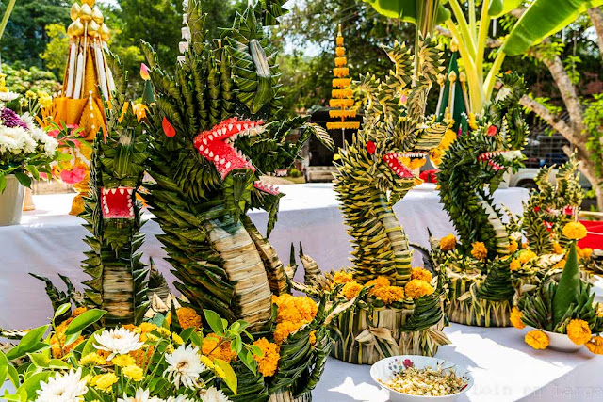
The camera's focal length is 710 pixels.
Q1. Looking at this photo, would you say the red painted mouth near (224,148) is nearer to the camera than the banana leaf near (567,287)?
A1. Yes.

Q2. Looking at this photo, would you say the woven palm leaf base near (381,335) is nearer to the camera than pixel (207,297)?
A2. No.

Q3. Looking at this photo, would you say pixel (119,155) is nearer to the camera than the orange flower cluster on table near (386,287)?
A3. Yes.

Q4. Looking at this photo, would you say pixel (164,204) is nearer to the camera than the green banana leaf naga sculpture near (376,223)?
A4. Yes.

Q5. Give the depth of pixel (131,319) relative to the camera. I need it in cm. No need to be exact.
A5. 109

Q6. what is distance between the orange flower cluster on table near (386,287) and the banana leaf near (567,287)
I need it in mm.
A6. 382

